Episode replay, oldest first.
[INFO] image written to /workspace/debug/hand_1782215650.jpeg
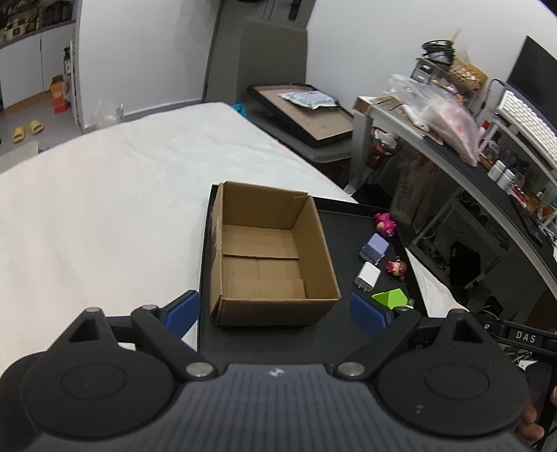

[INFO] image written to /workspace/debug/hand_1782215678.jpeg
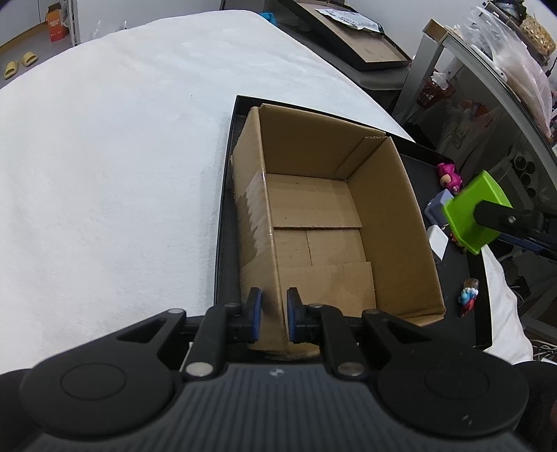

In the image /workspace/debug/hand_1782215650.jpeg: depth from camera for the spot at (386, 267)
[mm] 485
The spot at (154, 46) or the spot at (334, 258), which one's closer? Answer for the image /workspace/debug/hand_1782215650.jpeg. spot at (334, 258)
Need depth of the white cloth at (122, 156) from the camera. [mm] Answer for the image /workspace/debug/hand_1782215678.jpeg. 254
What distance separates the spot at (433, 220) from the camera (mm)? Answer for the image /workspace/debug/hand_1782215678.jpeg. 339
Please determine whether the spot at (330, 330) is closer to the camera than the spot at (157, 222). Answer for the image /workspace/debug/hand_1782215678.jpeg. Yes.
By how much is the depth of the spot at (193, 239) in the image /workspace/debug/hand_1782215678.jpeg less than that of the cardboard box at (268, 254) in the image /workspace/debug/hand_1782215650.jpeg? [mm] 186
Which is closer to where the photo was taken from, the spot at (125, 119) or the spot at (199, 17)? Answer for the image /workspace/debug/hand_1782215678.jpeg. spot at (125, 119)
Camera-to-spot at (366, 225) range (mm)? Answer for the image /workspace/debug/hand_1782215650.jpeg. 555
